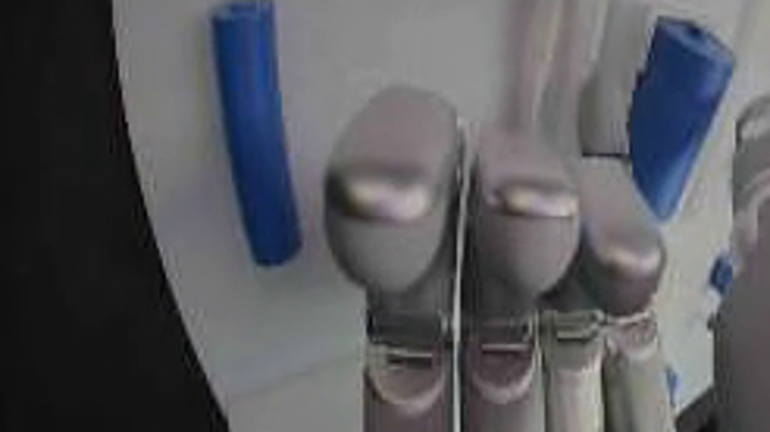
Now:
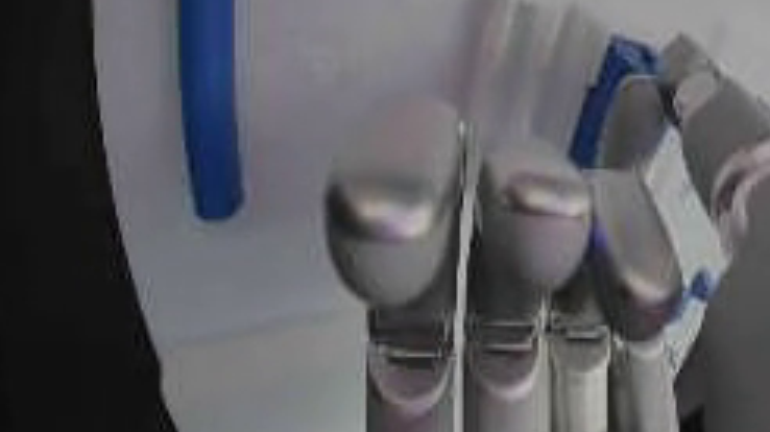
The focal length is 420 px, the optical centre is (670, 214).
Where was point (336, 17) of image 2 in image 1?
[373, 32]
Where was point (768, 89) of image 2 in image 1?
out of view
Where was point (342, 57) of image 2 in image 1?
[382, 75]
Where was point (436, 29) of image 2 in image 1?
[480, 33]
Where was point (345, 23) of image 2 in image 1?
[383, 37]
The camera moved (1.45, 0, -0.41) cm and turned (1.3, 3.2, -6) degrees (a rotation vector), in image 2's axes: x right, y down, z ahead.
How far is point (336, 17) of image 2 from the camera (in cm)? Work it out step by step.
Match in image 1: (373, 32)
Lens distortion: too large to triangulate
Estimated depth ≈ 8.6 cm
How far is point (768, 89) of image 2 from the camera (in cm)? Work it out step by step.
Match in image 1: out of view, so can't triangulate
Estimated depth ≈ 26.6 cm
